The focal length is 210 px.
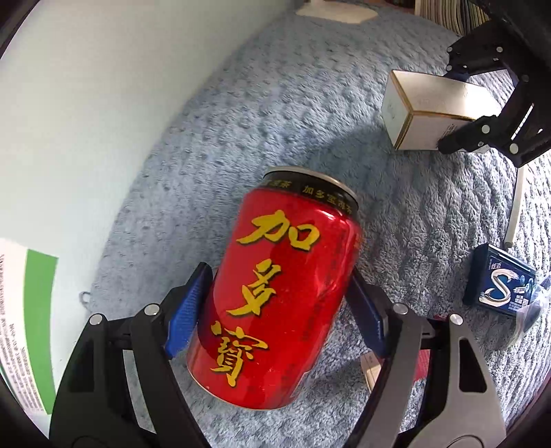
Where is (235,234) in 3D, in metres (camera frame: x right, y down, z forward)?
(-0.018, 0.008, 0.090)

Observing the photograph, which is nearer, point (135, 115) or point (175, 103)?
point (135, 115)

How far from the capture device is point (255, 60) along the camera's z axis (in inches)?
9.78

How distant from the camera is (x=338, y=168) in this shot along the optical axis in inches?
6.65

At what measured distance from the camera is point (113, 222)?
0.741 feet

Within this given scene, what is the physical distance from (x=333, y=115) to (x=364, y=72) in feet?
0.29

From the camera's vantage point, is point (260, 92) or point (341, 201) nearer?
point (341, 201)

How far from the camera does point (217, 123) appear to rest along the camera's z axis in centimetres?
22.2

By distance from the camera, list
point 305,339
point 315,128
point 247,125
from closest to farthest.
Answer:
point 305,339 < point 315,128 < point 247,125

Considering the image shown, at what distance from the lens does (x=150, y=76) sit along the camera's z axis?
186 mm

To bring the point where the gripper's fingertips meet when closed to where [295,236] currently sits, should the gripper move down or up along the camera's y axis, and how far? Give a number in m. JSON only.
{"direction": "up", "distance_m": 0.027}

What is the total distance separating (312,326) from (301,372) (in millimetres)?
24

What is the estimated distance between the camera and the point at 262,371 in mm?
66

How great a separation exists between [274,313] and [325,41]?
342 mm

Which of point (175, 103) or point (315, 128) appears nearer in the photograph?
point (315, 128)

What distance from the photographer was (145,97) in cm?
19.7

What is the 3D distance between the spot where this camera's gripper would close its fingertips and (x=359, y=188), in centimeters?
9.1

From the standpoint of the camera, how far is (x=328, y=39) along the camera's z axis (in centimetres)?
23.3

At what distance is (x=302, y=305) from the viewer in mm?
73

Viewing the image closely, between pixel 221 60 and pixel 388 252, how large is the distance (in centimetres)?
34.1

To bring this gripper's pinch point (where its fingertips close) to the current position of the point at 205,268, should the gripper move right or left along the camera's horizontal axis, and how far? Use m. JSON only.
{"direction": "left", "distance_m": 0.036}

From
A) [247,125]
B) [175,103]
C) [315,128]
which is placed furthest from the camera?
[175,103]

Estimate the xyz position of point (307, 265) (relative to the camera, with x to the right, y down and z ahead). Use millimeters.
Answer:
(11, 18, 75)

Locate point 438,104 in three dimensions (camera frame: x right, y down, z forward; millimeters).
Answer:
(110, -76, 98)

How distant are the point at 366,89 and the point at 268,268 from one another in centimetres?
21.7

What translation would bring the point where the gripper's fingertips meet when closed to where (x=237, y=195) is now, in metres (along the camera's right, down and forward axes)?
(-0.035, -0.052, 0.055)

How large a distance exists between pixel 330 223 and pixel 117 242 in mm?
262
